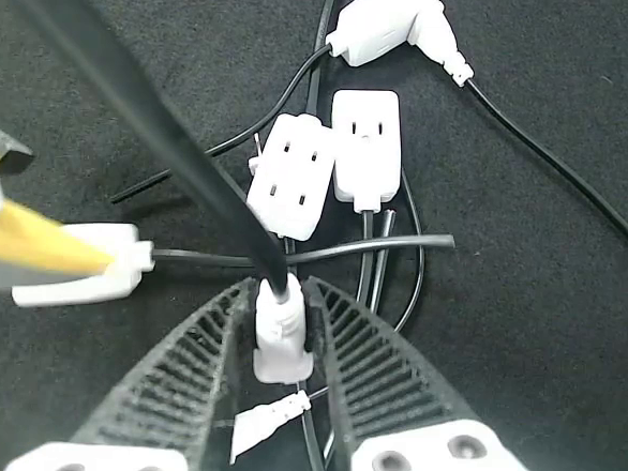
Can you estimate how far pixel 499,186 is from pixel 5,226? Give it in cm. Answer in JSON.
Answer:
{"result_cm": 19.8}
How far is pixel 226,271 away from pixel 190,258? Give it in cm. Answer in JSON.
Answer:
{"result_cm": 1.7}
Depth estimate for pixel 5,226, please. Give it in cm. Answer in JSON.
Answer:
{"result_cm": 14.7}
